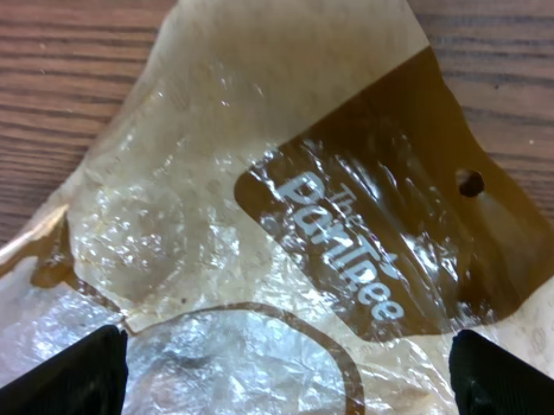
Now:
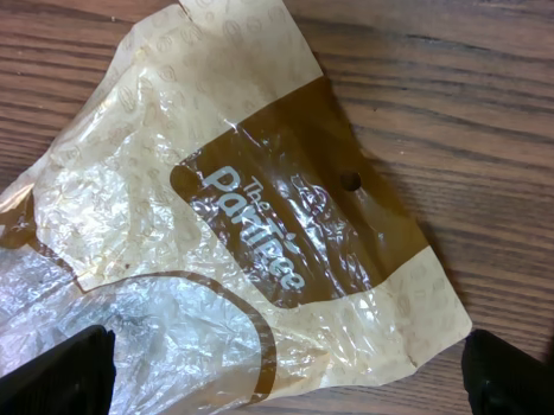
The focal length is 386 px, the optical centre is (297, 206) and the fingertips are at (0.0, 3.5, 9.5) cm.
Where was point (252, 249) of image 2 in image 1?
[337, 274]
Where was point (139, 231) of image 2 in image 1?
[197, 259]
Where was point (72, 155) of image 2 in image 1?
[113, 169]
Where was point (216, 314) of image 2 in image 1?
[290, 351]
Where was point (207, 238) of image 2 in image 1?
[280, 262]
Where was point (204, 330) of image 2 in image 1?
[276, 369]
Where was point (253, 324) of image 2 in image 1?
[335, 361]
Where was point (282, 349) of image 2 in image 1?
[372, 389]
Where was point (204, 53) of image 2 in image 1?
[275, 25]
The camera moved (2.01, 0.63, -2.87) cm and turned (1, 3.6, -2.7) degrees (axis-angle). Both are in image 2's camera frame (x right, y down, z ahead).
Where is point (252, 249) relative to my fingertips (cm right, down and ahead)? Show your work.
In image 1: (337, 274)
Lens distortion: small
With the camera's turn undone = (337, 274) rotated by (-1, -3.6, 2.7) degrees = (309, 282)
Disparity in x = 309 - 252 = 57 px
Pixels from centre = 309 - 297 = 12 px
Depth = (focal length * move right - pixels from centre * move ahead) / disparity = (386 * 2.01 - 12 * (-2.87)) / 57 = (775.86 - (-34.44)) / 57 = 810.3 / 57 = 14.2 cm
Right of the camera = (x - centre x) * depth / focal length = (252 - 297) * 14.2 / 386 = -1.7 cm
Down from the camera = (y - centre y) * depth / focal length = (249 - 206) * 14.2 / 386 = 1.6 cm
Offset = (right, down, depth) - fingertips = (-1.7, 1.6, 14.2) - (0.0, 3.5, 9.5) = (-1.7, -1.9, 4.7) cm
If I closed now, would that point be between the fingertips? no
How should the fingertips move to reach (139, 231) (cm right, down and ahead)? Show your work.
In image 1: (197, 259)
Lens distortion: small
With the camera's turn undone = (197, 259) rotated by (-1, -3.6, 2.7) degrees = (168, 261)
Disparity in y = 261 - 231 = 30 px
Pixels from centre = 261 - 206 = 55 px
Depth = (focal length * move down - pixels from centre * move ahead) / disparity = (386 * 0.63 - 55 * (-2.87)) / 30 = (243.18 - (-157.85)) / 30 = 401.03 / 30 = 13.4 cm
Right of the camera = (x - centre x) * depth / focal length = (139 - 297) * 13.4 / 386 = -5.5 cm
Down from the camera = (y - centre y) * depth / focal length = (231 - 206) * 13.4 / 386 = 0.9 cm
Offset = (right, down, depth) - fingertips = (-5.5, 0.9, 13.4) - (0.0, 3.5, 9.5) = (-5.5, -2.6, 3.9) cm
If I closed now, would that point be between the fingertips? no
